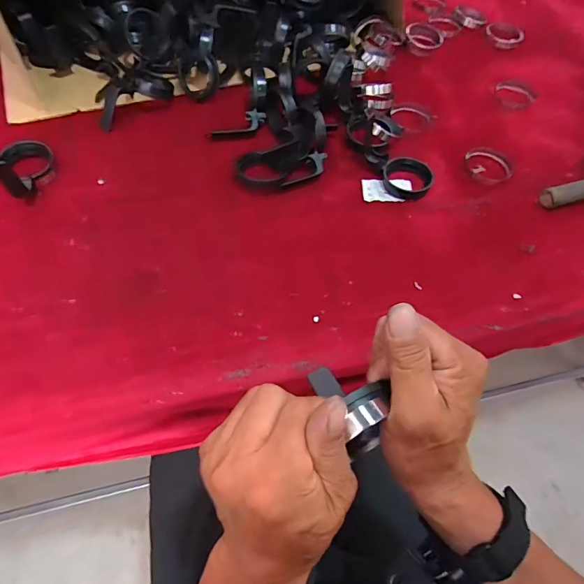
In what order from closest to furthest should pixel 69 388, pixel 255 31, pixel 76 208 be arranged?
pixel 69 388
pixel 76 208
pixel 255 31

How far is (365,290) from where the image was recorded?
19.46 inches

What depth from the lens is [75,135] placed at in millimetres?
586

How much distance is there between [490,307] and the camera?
49.9cm

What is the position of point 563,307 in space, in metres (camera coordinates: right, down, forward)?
(0.326, 0.019, 0.488)

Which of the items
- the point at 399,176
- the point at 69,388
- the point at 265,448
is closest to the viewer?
the point at 265,448

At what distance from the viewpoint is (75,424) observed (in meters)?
0.41

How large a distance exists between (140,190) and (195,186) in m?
0.07

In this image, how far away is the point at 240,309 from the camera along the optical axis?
47.0 cm

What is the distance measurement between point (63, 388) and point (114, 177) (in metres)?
0.29

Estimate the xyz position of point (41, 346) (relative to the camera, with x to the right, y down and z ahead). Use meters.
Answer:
(-0.257, 0.056, 0.418)

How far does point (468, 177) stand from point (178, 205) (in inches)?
16.35

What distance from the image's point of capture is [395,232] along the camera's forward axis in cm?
52.5

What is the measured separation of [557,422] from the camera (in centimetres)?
116.2

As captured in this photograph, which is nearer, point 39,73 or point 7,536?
point 39,73

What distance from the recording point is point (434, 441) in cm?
23.0

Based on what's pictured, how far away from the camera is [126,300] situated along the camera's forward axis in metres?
0.46

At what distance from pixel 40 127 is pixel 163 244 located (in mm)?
296

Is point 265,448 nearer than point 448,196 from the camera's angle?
Yes

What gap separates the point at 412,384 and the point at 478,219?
39.9cm

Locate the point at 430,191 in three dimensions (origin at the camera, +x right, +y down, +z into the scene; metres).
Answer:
(0.196, -0.142, 0.576)

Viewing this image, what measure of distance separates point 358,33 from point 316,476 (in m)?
0.77

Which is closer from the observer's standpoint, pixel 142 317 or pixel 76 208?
pixel 142 317
